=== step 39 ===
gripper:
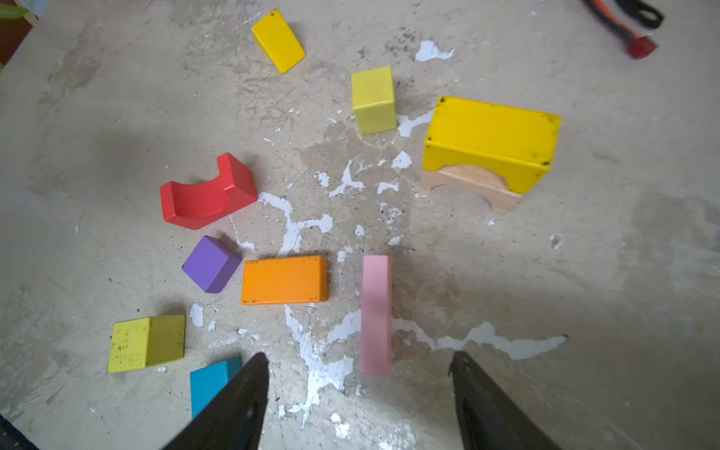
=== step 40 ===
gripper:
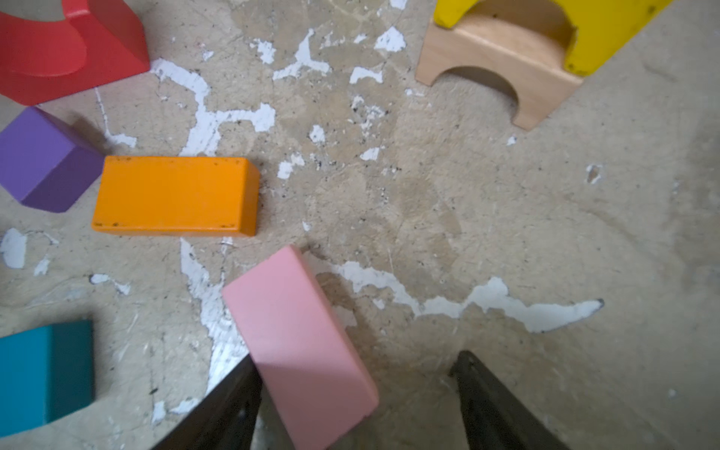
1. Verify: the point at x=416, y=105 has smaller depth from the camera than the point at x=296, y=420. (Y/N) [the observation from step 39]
N.
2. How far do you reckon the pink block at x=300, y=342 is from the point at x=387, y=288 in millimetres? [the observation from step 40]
39 mm
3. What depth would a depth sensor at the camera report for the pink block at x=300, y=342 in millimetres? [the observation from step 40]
84 mm or so.
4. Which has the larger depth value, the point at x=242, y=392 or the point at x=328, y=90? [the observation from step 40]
The point at x=328, y=90 is the farther one.
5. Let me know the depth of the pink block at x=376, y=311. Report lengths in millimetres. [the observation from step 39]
142 mm or so.
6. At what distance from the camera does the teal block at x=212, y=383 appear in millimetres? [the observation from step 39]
Maybe 164 mm.
